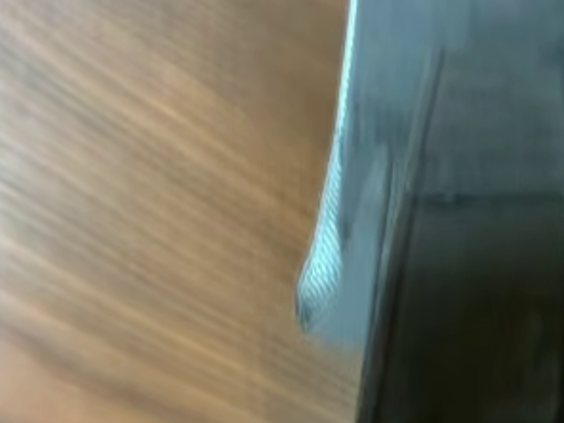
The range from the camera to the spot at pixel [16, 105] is 21 cm.
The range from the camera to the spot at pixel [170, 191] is 22 cm.
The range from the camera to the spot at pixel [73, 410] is 25 cm.
